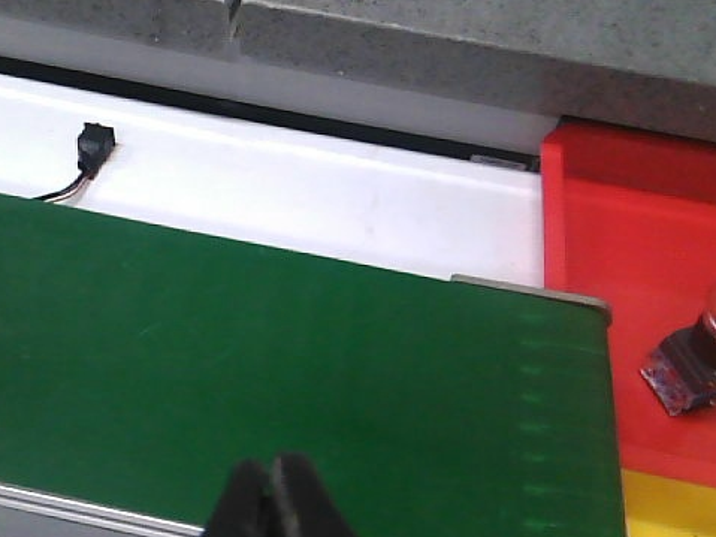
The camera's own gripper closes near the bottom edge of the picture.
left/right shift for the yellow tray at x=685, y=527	20.3 cm right
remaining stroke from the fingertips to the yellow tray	20.9 cm
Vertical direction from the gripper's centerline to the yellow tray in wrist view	down
